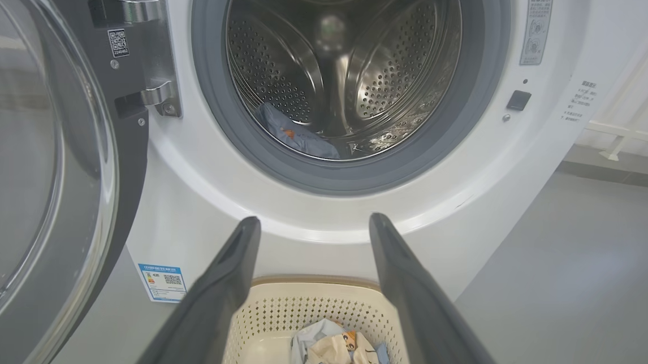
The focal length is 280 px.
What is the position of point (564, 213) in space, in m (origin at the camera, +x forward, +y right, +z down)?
(0.984, 0.871, 0.117)

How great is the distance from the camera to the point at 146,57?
0.828 ft

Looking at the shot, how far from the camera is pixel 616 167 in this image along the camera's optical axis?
4.043 ft

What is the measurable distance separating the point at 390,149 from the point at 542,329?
55.1 centimetres

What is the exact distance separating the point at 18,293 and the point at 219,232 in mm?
237

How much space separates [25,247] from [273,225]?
26.5 centimetres

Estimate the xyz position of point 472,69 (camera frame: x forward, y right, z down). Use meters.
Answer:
(0.308, 0.168, -0.128)

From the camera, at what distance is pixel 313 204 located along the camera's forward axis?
1.312 ft

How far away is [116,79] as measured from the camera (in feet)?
0.71

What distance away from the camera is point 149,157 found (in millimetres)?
318

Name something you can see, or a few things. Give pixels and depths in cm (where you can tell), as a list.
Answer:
- basket [311, 293]: 46.8 cm
- open door [29, 147]

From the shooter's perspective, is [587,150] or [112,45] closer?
[112,45]

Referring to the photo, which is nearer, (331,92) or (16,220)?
(16,220)

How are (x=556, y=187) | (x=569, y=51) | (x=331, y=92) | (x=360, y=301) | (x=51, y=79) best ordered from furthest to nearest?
(x=556, y=187) > (x=331, y=92) > (x=360, y=301) > (x=569, y=51) > (x=51, y=79)

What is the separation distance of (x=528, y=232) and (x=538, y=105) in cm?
71.6

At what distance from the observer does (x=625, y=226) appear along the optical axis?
3.178 ft

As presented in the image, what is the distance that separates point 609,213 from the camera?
1.03 meters

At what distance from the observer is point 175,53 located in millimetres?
270
